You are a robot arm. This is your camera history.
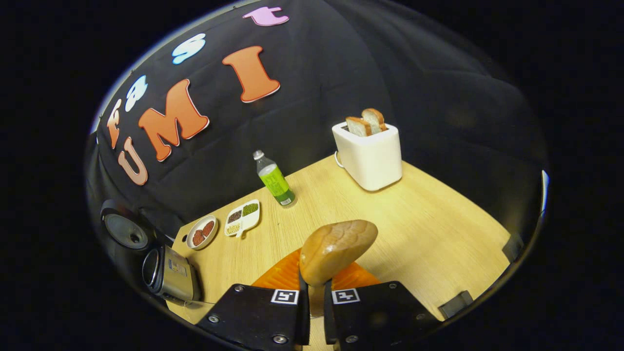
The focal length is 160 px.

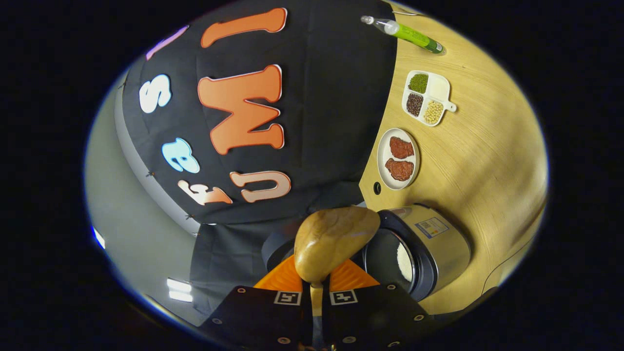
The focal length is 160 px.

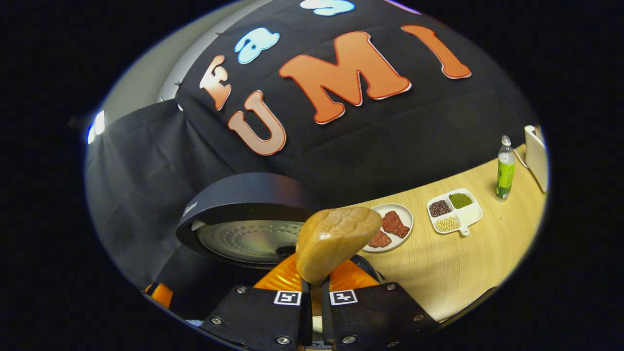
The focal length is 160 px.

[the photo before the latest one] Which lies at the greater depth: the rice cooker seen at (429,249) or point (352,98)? point (352,98)
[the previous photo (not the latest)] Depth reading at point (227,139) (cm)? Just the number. 55.1
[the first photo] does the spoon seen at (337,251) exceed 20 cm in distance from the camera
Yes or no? no
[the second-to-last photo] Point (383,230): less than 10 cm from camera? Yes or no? no
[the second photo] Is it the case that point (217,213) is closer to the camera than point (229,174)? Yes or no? no
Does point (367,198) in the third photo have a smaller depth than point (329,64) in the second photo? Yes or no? no
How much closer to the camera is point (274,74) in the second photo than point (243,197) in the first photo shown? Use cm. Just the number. 27.9
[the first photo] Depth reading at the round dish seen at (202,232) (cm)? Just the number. 49.6
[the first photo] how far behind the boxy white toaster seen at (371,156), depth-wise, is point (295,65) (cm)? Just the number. 13.9
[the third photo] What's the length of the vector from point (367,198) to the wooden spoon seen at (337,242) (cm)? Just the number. 64.5
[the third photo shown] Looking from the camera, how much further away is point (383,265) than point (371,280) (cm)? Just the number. 24.2
